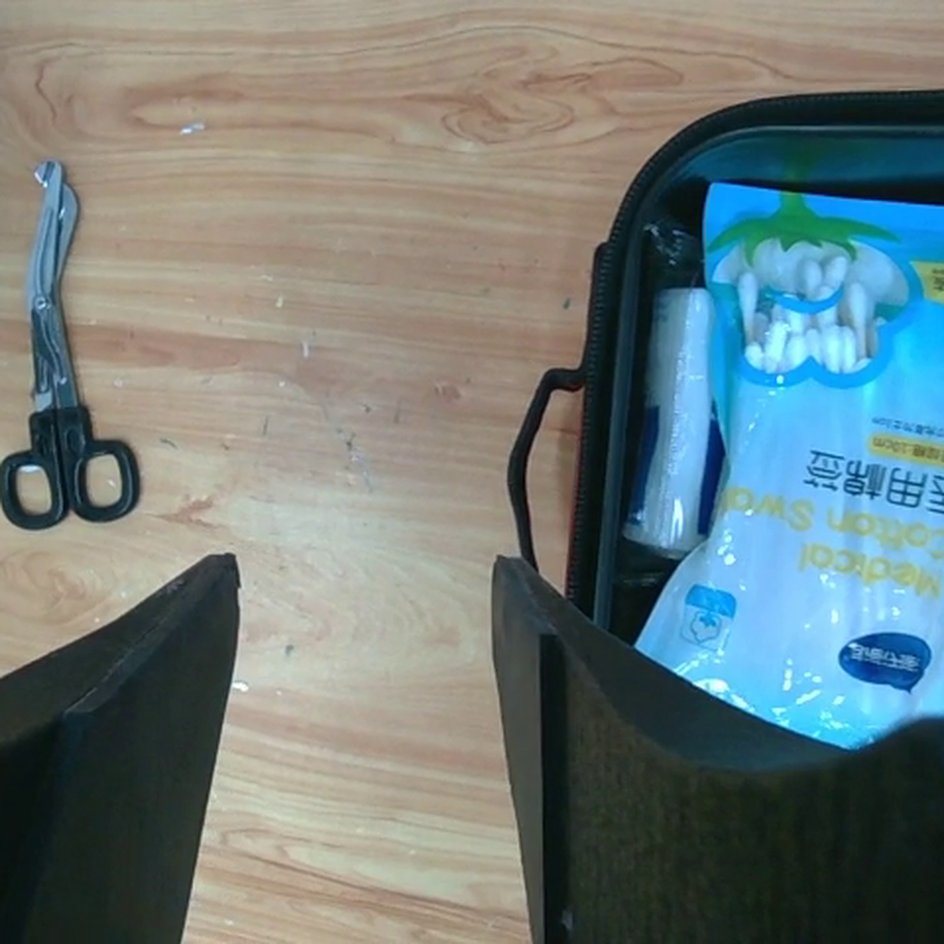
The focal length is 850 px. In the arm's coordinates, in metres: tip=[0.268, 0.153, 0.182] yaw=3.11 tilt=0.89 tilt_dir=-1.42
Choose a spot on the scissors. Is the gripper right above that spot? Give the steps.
Scissors: at (63, 451)
Going straight down, the gripper lands at: (479, 521)
Gap right in the image ≈ -0.168 m
Gap up in the image ≈ 0.026 m
Image right, in the arm's axes = (cos(yaw), sin(yaw)) = (cos(3.11), sin(3.11)) = (-1.000, 0.032)
Image up, in the arm's axes = (-sin(yaw), cos(yaw)) = (-0.032, -1.000)
Move = gap right · image right + gap up · image up = -0.168 · (-1.000, 0.032) + 0.026 · (-0.032, -1.000) = (0.167, -0.031) m
Goal = tip + move = (0.268, 0.153) + (0.167, -0.031) = (0.435, 0.122) m
Length of the move = √(0.167² + (-0.031)²) = 0.170 m
Lined up (within 0.02 m)? 0.170 ≥ 0.02, so no
